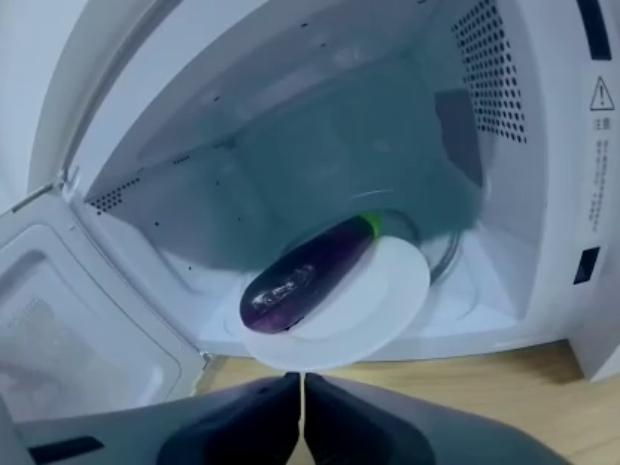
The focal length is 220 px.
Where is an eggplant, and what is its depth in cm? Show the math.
Position in the image: (300, 279)
Edge pixels: (292, 251), (329, 292)
Span in the image = √((329 - 292)² + (292 - 251)²) = 55 px
Physical span ≈ 4.1 cm
Depth = focal length × physical span / span in the image = 220 × 4.1 / 55 = 16.4 cm
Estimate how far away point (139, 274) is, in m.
0.188
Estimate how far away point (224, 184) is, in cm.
32.3
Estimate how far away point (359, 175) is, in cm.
30.6
